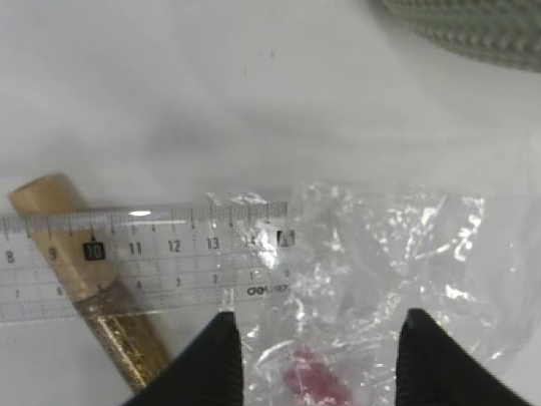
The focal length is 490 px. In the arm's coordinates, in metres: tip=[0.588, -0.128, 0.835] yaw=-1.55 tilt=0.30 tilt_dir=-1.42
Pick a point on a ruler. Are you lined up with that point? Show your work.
Ruler: pixel (178, 256)
Going straight down, the gripper lands at: (294, 282)
Error right in the image ~ -0.030 m
Error up in the image ~ 0.010 m
Image right, in the arm's axes = (cos(yaw), sin(yaw)) = (cos(-1.55), sin(-1.55)) = (0.021, -1.000)
Image up, in the arm's axes = (-sin(yaw), cos(yaw)) = (1.000, 0.021)
Move = error right * image right + error up * image up = -0.030 * (0.021, -1.000) + 0.010 * (1.000, 0.021) = (0.009, 0.030) m
Target = tip + move = (0.588, -0.128) + (0.009, 0.030) = (0.597, -0.098) m
Length of the move = sqrt(0.009**2 + 0.030**2) = 0.031 m
Lined up (within 0.02 m)? 0.031 >= 0.02, so no
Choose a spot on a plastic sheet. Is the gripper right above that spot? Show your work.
Plastic sheet: pixel (486, 263)
Going straight down, the gripper lands at: (294, 282)
Error right in the image ~ 0.083 m
Error up in the image ~ -0.017 m (measured parallel to the ground, though from here the point appears above the landing spot)
Image right, in the arm's axes = (cos(yaw), sin(yaw)) = (cos(-1.55), sin(-1.55)) = (0.021, -1.000)
Image up, in the arm's axes = (-sin(yaw), cos(yaw)) = (1.000, 0.021)
Move = error right * image right + error up * image up = 0.083 * (0.021, -1.000) + (-0.017) * (1.000, 0.021) = (-0.015, -0.083) m
Target = tip + move = (0.588, -0.128) + (-0.015, -0.083) = (0.573, -0.211) m
Length of the move = sqrt((-0.015)**2 + (-0.083)**2) = 0.084 m
Lined up (within 0.02 m)? 0.084 >= 0.02, so no
